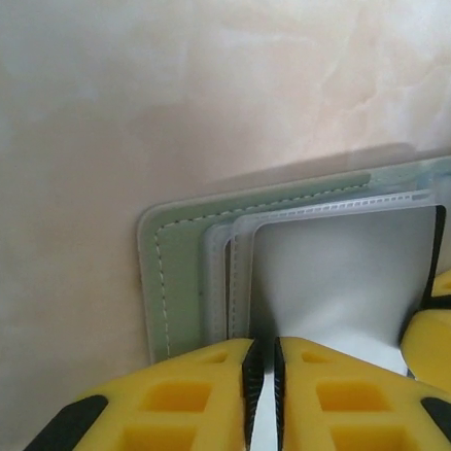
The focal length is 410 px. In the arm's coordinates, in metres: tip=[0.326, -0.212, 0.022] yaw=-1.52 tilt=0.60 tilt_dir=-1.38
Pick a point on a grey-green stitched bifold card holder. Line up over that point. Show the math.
Grey-green stitched bifold card holder: pixel (174, 227)
Going straight down, the gripper lands at: (263, 355)
Error right in the image ≈ -0.016 m
Error up in the image ≈ 0.034 m
Image right, in the arm's axes = (cos(yaw), sin(yaw)) = (cos(-1.52), sin(-1.52)) = (0.051, -0.999)
Image up, in the arm's axes = (-sin(yaw), cos(yaw)) = (0.999, 0.051)
Move = error right × image right + error up × image up = -0.016 × (0.051, -0.999) + 0.034 × (0.999, 0.051) = (0.033, 0.018) m
Goal = tip + move = (0.326, -0.212) + (0.033, 0.018) = (0.359, -0.194) m
Length of the move = √(0.033² + 0.018²) = 0.038 m
Lined up before the move (within 0.02 m)? 0.038 ≥ 0.02, so no
